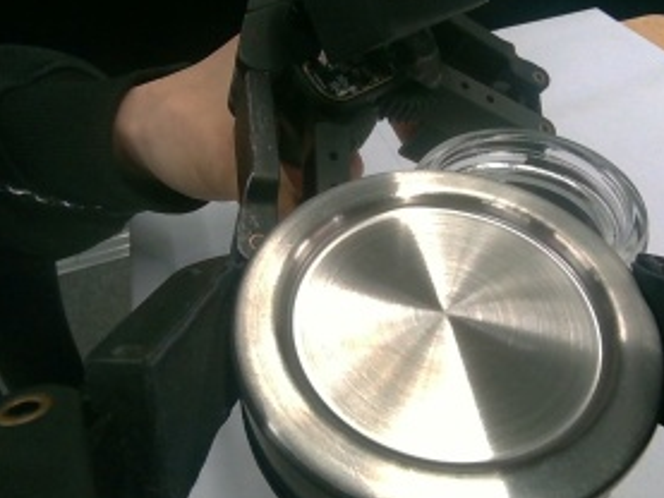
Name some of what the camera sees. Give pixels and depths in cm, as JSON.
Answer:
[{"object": "round brushed-metal lid", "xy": [444, 353], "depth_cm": 7.7}, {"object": "jar", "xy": [550, 178], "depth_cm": 15.6}]

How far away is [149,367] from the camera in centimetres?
6.4

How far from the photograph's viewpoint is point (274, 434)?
0.231ft

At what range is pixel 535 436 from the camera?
0.068 metres

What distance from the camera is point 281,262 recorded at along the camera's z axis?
87mm

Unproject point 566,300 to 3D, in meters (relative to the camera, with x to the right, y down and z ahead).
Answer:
(0.038, 0.008, 0.081)

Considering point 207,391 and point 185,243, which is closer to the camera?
point 207,391

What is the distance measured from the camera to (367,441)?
6.9cm

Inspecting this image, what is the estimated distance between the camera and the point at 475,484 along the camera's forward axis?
6.4cm

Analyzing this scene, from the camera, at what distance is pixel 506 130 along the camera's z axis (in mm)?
161

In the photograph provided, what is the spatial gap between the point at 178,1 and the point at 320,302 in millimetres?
917

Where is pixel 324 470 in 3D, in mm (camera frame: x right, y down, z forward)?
(-1, 28, 66)

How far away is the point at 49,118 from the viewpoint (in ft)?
0.777

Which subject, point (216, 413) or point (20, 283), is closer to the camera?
point (216, 413)

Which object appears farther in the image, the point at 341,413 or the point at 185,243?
the point at 185,243

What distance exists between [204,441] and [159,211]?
0.186 metres
